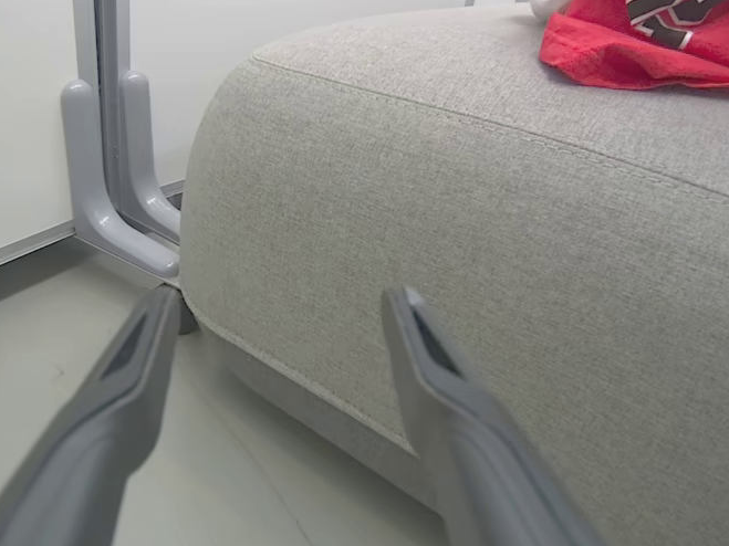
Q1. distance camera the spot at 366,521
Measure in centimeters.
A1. ~46.2 centimeters.

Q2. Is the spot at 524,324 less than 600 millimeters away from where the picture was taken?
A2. Yes.

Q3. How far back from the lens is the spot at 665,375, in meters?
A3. ~0.272 meters.

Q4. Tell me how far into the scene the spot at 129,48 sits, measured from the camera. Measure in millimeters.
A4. ~591 millimeters.

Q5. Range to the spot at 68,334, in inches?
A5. ~22.0 inches.

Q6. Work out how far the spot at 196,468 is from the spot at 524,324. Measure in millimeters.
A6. ~323 millimeters.

